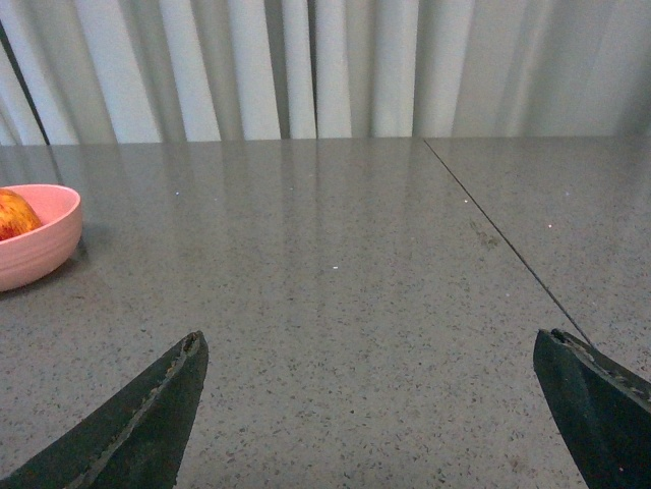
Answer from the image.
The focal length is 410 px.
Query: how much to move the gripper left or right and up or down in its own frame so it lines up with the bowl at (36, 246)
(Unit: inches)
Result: left by 8.8 in, then down by 3.1 in
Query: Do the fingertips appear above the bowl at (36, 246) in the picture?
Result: no
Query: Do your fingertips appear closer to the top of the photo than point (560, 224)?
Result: no
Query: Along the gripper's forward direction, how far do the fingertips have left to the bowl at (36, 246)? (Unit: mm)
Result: 184 mm
